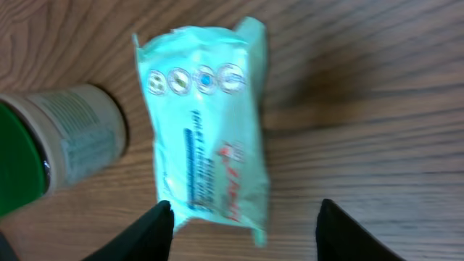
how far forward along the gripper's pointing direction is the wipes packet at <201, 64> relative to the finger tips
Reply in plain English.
Ignoring sideways offset, the wipes packet at <201, 64> is ahead of the fingertips along the gripper's pointing direction by 4.7 cm.
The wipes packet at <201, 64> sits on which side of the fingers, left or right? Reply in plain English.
Relative to the gripper, the wipes packet at <201, 64> is on the left.
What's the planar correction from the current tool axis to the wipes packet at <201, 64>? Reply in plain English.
To line the gripper up with the wipes packet at <201, 64> in its own frame, it should move 1.4 cm to the left and 5.1 cm up.
